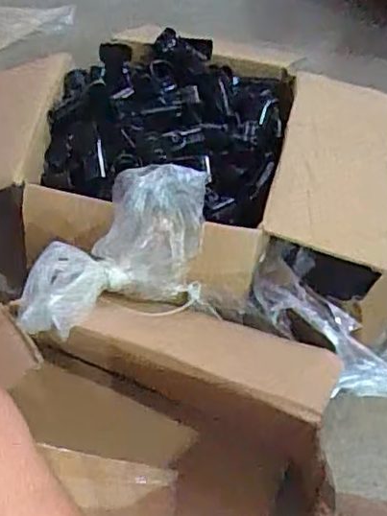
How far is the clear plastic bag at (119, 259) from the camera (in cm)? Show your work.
Edge pixels: (21, 328), (207, 175)
Actual span ≈ 24.3 cm
Span in pixels = sqrt((207 - 21)^2 + (328 - 175)^2) = 241 px
Focal length ≈ 620 px
Distance from the camera = focal length * actual span / span in pixels = 620 * 24.3 / 241 = 62.5 cm
